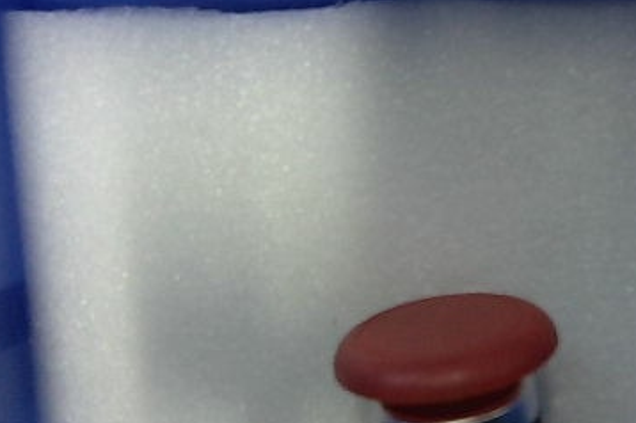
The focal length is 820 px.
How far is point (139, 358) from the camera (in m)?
0.17
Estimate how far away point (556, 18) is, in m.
0.16
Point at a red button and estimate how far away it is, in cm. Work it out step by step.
Location: (452, 356)
Opposite edges: (336, 375), (557, 340)
Size in pixels = sqrt((557 - 336)^2 + (375 - 340)^2) = 224 px
Real size: about 3.8 cm
Distance from the camera = focal length * real size / size in pixels = 820 * 3.8 / 224 = 13.9 cm
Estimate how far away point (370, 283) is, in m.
0.16
